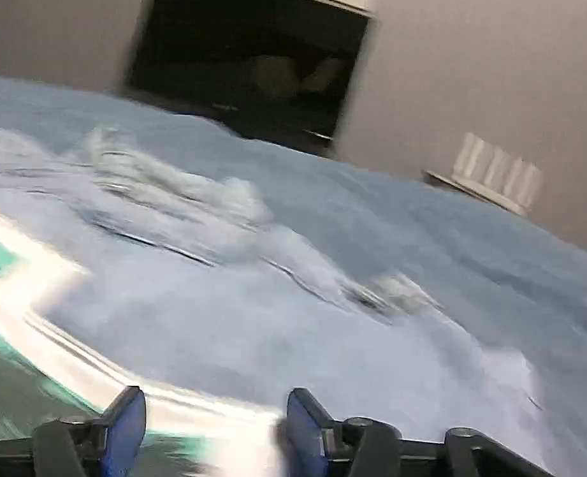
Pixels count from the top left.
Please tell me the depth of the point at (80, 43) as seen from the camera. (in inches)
The camera sees the point at (80, 43) at a depth of 65.6 in.
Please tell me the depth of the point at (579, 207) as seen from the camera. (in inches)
The camera sees the point at (579, 207) at a depth of 64.4 in.
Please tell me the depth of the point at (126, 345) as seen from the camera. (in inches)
The camera sees the point at (126, 345) at a depth of 6.7 in.
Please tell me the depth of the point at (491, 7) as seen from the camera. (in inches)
The camera sees the point at (491, 7) at a depth of 59.6 in.
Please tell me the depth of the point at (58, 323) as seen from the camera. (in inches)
The camera sees the point at (58, 323) at a depth of 6.5 in.
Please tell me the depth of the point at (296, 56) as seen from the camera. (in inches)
The camera sees the point at (296, 56) at a depth of 60.1 in.
